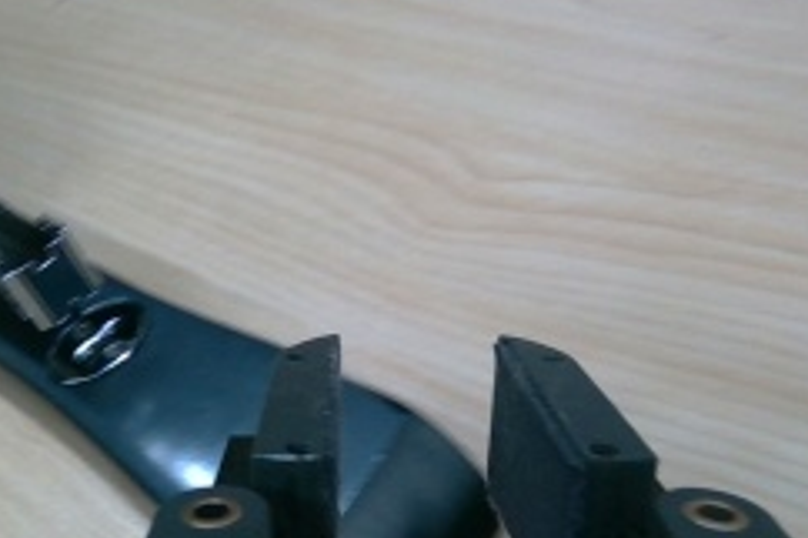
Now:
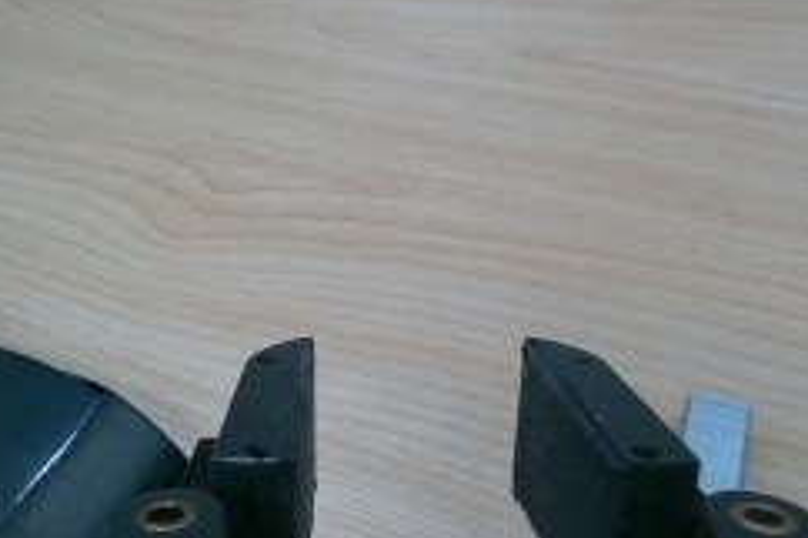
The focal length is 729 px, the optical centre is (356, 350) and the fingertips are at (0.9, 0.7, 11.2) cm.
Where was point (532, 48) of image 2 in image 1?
out of view
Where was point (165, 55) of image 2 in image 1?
[400, 23]
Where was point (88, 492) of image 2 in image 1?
[386, 521]
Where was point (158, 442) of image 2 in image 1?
[464, 470]
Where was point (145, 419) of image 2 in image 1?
[448, 444]
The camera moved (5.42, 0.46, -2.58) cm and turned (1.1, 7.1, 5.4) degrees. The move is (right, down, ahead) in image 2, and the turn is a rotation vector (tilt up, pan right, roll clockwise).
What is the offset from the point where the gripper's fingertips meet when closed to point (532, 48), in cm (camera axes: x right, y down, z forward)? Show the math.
Match in image 1: out of view, so can't triangulate
Estimated depth ≈ 27.8 cm
Right of the camera = (x - centre x) × depth / focal length = (532 - 356) × 27.8 / 729 = 6.7 cm
Down from the camera = (y - centre y) × depth / focal length = (48 - 350) × 27.8 / 729 = -11.5 cm
From the fingertips = (right, down, depth) - fingertips = (6.7, -11.5, 27.8) - (0.9, 0.7, 11.2) = (5.8, -12.2, 16.6) cm
Between the fingers? no
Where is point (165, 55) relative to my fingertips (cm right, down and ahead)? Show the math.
Match in image 1: (400, 23)
Lens distortion: small
Corrected for the turn = (400, 23) rotated by (-1.1, -7.1, -5.4) degrees = (280, 40)
Parallax in x = 280 - 165 = 115 px
Pixels from centre = 280 - 356 = -76 px
Depth = (focal length × move right - pixels from centre × move ahead) / parallax = (729 × 5.42 - (-76) × (-2.58)) / 115 = (3951.18 - 196.08) / 115 = 3755.1 / 115 = 32.7 cm
Right of the camera = (x - centre x) × depth / focal length = (165 - 356) × 32.7 / 729 = -8.6 cm
Down from the camera = (y - centre y) × depth / focal length = (55 - 350) × 32.7 / 729 = -13.2 cm
From the fingertips = (right, down, depth) - fingertips = (-8.6, -13.2, 32.7) - (0.9, 0.7, 11.2) = (-9.5, -13.9, 21.5) cm
Between the fingers? no
